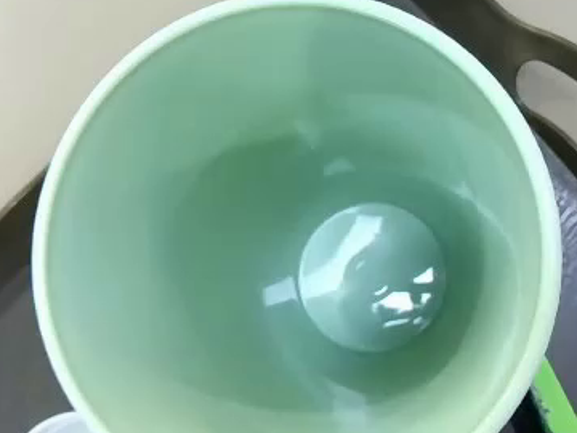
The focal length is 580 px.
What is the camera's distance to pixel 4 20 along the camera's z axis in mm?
285

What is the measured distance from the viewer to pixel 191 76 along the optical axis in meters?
0.10

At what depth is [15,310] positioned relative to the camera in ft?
0.87

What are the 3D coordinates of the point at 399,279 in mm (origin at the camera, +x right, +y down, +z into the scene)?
(36, 21, 186)

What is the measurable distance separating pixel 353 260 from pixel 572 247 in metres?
0.11

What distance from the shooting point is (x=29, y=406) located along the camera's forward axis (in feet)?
0.85

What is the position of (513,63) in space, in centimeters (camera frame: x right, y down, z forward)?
(10.3, -6.9, 24.5)

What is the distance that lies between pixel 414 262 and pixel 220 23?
0.12 m

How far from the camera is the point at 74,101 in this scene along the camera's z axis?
0.27 m

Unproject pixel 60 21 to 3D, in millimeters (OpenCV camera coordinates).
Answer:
(-122, -101, 280)

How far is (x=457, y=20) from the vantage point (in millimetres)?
250

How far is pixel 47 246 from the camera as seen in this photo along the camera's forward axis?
0.09 metres

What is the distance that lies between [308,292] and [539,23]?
0.563 feet

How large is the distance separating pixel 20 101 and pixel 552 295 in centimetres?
28.0

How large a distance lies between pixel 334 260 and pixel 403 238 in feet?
0.08

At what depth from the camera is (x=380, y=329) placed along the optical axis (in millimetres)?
187

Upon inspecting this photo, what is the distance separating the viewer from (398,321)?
186 mm
